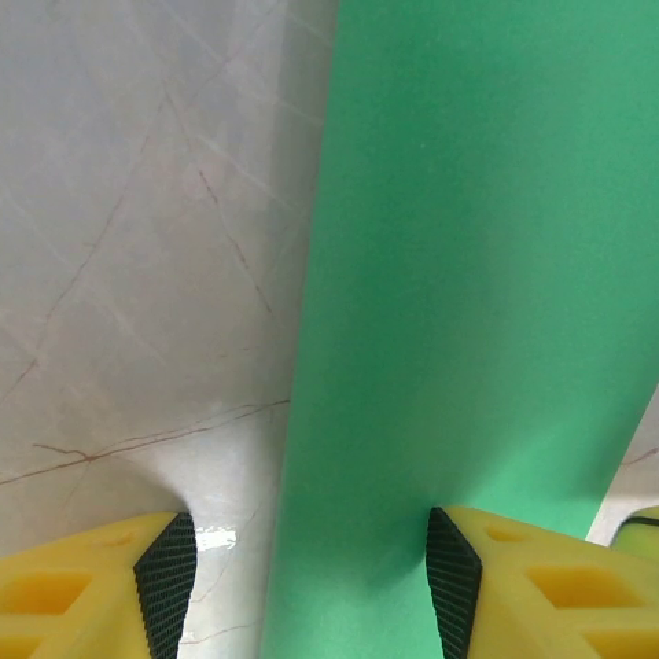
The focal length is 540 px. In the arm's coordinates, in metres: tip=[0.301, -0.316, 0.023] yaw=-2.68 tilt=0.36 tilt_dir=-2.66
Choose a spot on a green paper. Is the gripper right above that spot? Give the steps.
Green paper: pixel (534, 177)
Where the gripper would land: (300, 522)
Error right in the picture ≈ 0.037 m
Error up in the picture ≈ 0.058 m
Picture right, in the arm's axes = (cos(yaw), sin(yaw)) = (cos(-2.68), sin(-2.68)) = (-0.895, -0.445)
Picture up, in the arm's axes = (-sin(yaw), cos(yaw)) = (0.445, -0.895)
Move = error right * picture right + error up * picture up = 0.037 * (-0.895, -0.445) + 0.058 * (0.445, -0.895) = (-0.007, -0.068) m
New position = tip + move = (0.301, -0.316) + (-0.007, -0.068) = (0.294, -0.384) m
Distance to move = sqrt((-0.007)^2 + (-0.068)^2) = 0.068 m
Lined up (within 0.02 m)? 0.068 >= 0.02, so no
